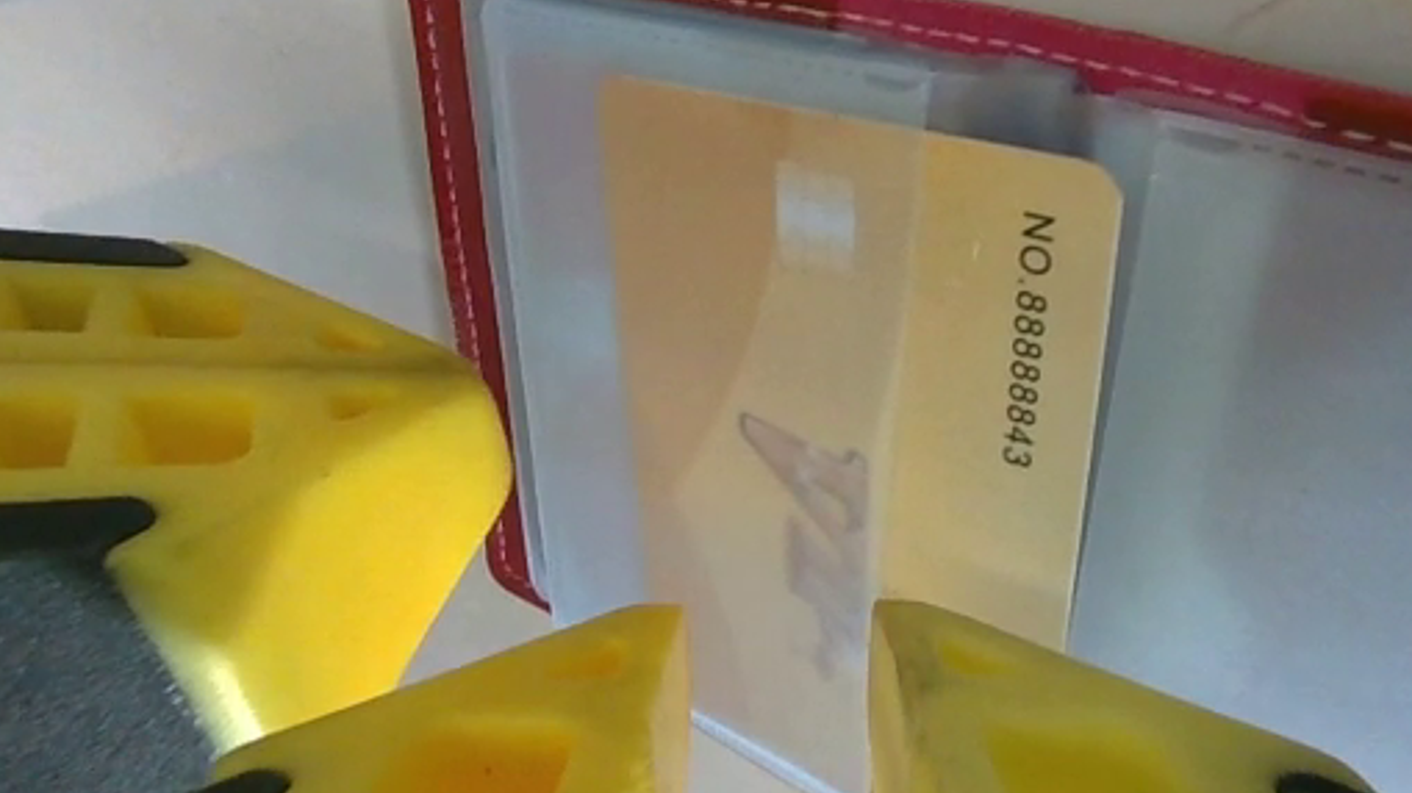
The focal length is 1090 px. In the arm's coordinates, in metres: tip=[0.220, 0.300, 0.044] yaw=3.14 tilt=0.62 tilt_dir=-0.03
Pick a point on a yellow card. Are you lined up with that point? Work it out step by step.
Yellow card: at (866, 309)
Spot straight below the gripper: (926, 505)
Error right in the image: about -0.008 m
Error up in the image: about 0.020 m
Image right, in the arm's axes = (cos(yaw), sin(yaw)) = (cos(3.14), sin(3.14)) = (-1.000, 0.002)
Image up, in the arm's axes = (-sin(yaw), cos(yaw)) = (-0.002, -1.000)
Move = error right * image right + error up * image up = -0.008 * (-1.000, 0.002) + 0.020 * (-0.002, -1.000) = (0.008, -0.020) m
New position = tip + move = (0.220, 0.300) + (0.008, -0.020) = (0.228, 0.280) m
Length of the move = sqrt(0.008^2 + (-0.020)^2) = 0.022 m
Lined up (within 0.02 m)? 0.022 >= 0.02, so no
